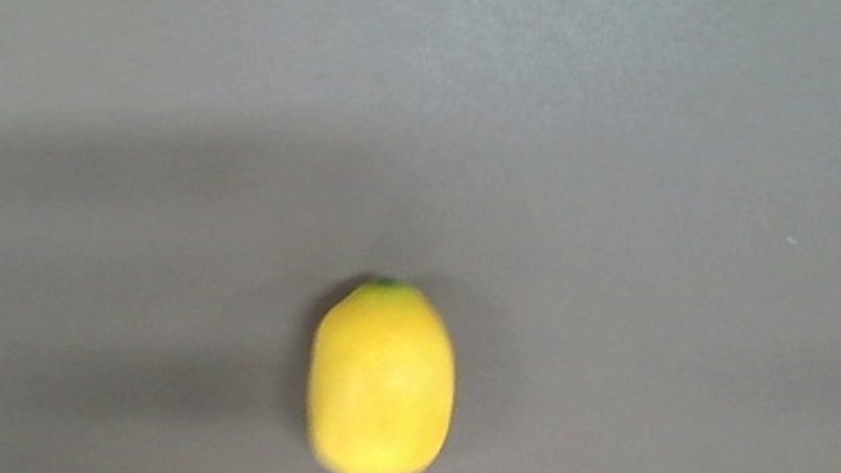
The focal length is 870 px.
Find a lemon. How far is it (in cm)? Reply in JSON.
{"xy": [382, 360], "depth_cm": 34.5}
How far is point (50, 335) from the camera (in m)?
0.40
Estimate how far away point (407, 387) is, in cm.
34.7
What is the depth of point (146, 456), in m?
0.42
